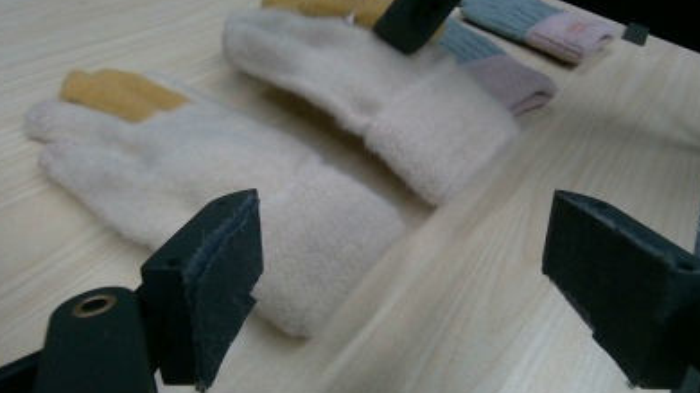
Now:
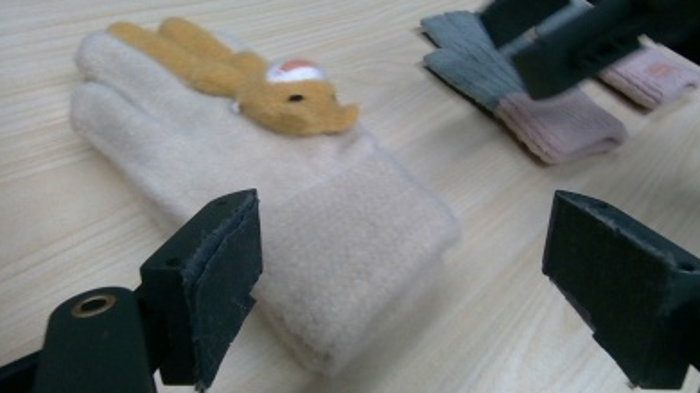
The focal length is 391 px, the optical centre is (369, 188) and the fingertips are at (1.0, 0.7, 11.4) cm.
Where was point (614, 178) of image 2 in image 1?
[552, 127]
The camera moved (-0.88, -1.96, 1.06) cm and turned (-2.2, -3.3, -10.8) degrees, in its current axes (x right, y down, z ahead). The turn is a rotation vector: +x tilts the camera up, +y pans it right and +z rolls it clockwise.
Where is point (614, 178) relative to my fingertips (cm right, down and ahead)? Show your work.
Match in image 1: (552, 127)
Lens distortion: small
With the camera's turn undone = (552, 127) rotated by (2.2, 3.3, 10.8) degrees = (591, 148)
Disparity in y = 148 − 178 = -30 px
Pixels from centre = 148 − 188 = -40 px
Depth = (focal length × move down − pixels from centre × move ahead) / disparity = (391 × (-1.96) − (-40) × 1.06) / (-30) = (-766.36 − (-42.4)) / (-30) = -723.96 / (-30) = 24.1 cm
Right of the camera = (x − centre x) × depth / focal length = (614 − 369) × 24.1 / 391 = 15.1 cm
Down from the camera = (y − centre y) × depth / focal length = (178 − 188) × 24.1 / 391 = -0.6 cm
Offset = (right, down, depth) − fingertips = (15.1, -0.6, 24.1) − (1.0, 0.7, 11.4) = (14.1, -1.3, 12.7) cm
Between the fingers? no
